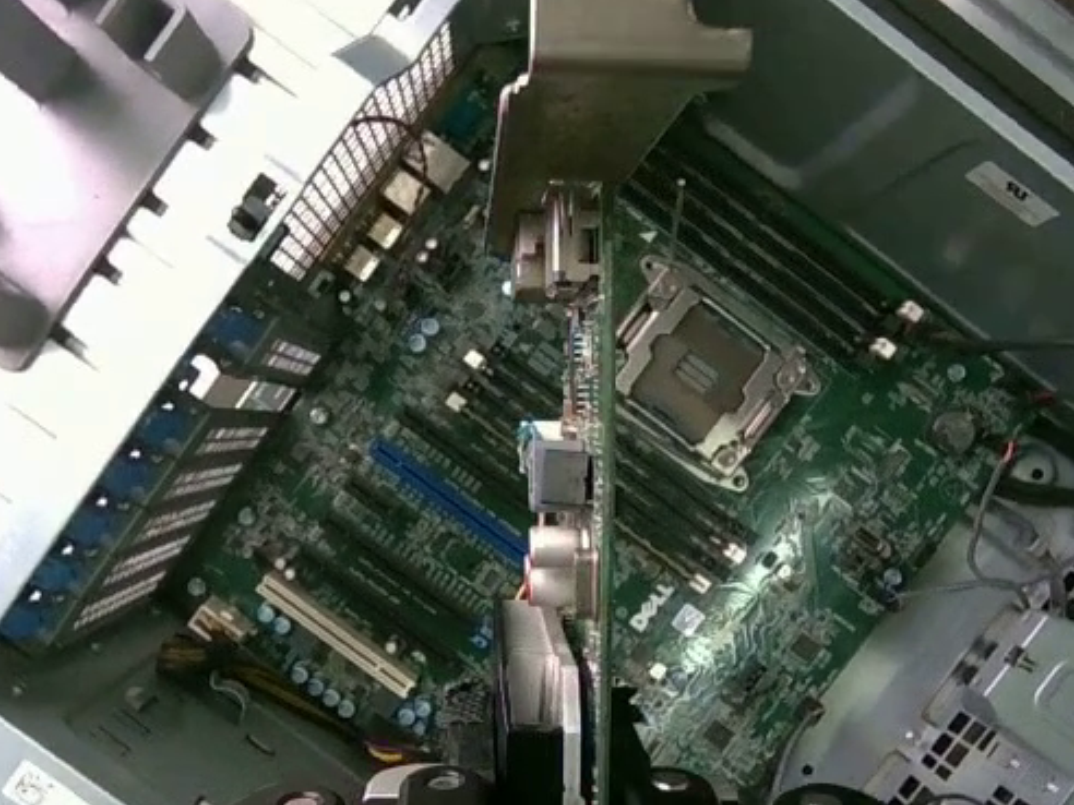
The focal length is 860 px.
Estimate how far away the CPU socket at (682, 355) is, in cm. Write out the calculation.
Actual size ≈ 8.3 cm
Opposite edges: (628, 316), (772, 421)
Size in pixels = √((772 - 628)² + (421 - 316)²) = 178 px
Distance = focal length × actual size / size in pixels = 860 × 8.3 / 178 = 40.1 cm
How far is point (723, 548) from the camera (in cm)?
40.2
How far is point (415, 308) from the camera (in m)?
0.400
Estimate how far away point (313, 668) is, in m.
0.407
